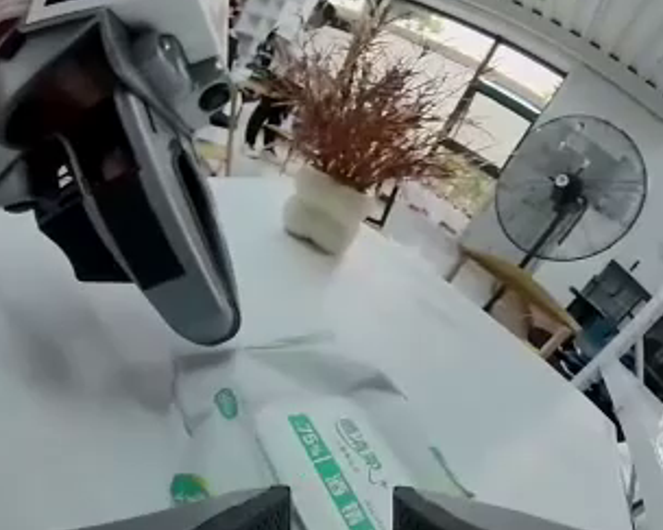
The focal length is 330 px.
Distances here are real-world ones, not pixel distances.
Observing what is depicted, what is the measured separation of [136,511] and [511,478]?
259mm

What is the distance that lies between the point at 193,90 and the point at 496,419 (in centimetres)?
33.3

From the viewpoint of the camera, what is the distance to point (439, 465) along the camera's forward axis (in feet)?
0.479

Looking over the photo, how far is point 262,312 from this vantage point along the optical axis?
0.815 ft

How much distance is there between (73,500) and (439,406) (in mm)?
250

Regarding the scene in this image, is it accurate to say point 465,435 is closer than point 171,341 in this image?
No

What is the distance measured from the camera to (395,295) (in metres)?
0.379

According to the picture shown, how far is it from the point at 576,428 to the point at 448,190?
3.924 m

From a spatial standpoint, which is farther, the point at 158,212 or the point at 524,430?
the point at 524,430

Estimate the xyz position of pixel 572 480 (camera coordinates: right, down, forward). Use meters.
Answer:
(0.240, 0.201, 0.233)

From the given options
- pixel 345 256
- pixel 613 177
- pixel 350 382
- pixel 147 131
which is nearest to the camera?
pixel 147 131

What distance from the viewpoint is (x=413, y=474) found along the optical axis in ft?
0.446

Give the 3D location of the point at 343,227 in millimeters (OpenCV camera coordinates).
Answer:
(14, -43, 381)

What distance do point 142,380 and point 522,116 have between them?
4.690 metres

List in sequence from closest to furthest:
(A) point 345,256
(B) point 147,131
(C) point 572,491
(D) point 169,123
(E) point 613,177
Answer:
(B) point 147,131 → (D) point 169,123 → (C) point 572,491 → (A) point 345,256 → (E) point 613,177

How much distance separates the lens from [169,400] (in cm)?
14.5

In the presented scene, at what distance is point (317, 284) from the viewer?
0.320 m

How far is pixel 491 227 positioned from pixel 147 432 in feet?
12.595

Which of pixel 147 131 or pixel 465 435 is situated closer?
pixel 147 131

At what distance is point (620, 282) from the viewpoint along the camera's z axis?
9.690 ft

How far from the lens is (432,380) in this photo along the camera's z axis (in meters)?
0.270

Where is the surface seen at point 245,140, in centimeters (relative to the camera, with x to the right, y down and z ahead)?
(-86.3, -127.9, 329.9)

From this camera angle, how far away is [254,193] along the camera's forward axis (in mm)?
452
